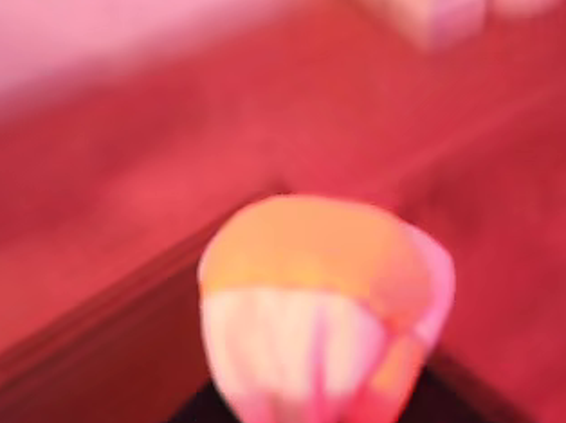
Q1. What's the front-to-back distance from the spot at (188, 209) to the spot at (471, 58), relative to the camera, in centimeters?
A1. 9.5

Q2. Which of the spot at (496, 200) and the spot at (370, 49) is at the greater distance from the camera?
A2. spot at (370, 49)

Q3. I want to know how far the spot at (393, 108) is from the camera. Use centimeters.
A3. 53.1

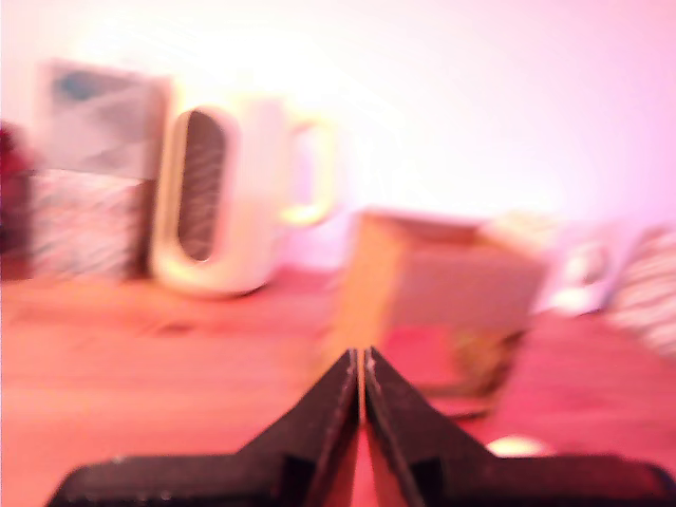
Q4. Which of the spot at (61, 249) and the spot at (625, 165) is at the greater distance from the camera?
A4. spot at (625, 165)

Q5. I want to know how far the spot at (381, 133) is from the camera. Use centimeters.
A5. 72.5

